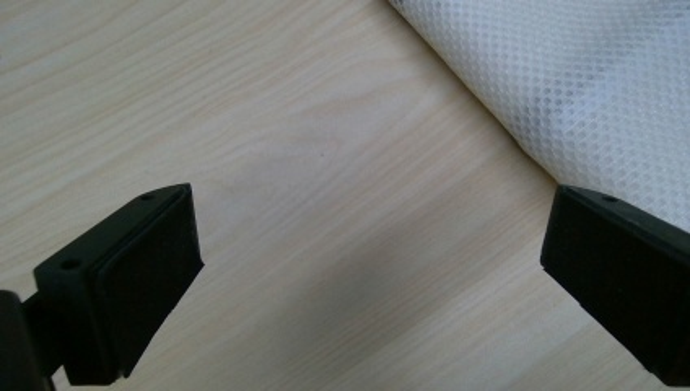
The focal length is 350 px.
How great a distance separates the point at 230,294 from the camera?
0.519 feet

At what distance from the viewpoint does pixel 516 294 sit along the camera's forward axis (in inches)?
6.05

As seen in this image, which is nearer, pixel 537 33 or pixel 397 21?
pixel 537 33

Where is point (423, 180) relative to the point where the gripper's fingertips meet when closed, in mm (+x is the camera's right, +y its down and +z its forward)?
(27, -9, 56)

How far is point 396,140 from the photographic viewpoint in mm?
172

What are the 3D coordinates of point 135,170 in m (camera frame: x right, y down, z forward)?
(-0.103, -0.013, 0.173)

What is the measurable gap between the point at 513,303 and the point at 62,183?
0.220 metres

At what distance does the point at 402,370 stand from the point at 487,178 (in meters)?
0.094

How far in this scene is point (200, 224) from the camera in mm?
166

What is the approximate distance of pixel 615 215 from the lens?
7.1 cm

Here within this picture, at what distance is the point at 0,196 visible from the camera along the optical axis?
0.173 meters

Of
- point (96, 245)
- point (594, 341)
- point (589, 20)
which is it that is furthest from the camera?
point (589, 20)

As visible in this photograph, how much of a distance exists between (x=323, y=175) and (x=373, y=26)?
86 mm

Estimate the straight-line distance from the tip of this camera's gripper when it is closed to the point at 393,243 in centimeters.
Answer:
5.5

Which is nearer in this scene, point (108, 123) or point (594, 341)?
point (594, 341)

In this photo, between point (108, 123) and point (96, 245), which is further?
point (108, 123)

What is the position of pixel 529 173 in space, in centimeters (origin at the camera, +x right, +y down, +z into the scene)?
(8.7, -1.1, 16.7)

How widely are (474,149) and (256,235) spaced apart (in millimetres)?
112

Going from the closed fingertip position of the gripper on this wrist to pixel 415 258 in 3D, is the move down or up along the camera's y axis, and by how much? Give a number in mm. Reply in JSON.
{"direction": "down", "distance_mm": 26}

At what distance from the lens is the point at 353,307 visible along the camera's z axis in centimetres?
15.5

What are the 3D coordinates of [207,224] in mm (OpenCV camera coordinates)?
(-65, 13, 166)

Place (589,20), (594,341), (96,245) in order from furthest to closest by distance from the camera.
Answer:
(589,20)
(594,341)
(96,245)

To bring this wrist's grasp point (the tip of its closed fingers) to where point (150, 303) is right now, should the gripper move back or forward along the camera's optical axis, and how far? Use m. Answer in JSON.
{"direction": "back", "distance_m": 0.042}

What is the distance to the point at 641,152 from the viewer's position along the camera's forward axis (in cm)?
15.1

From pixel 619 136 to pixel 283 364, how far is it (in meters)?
0.175

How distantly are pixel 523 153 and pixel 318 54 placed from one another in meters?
0.115

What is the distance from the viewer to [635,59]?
0.535 feet
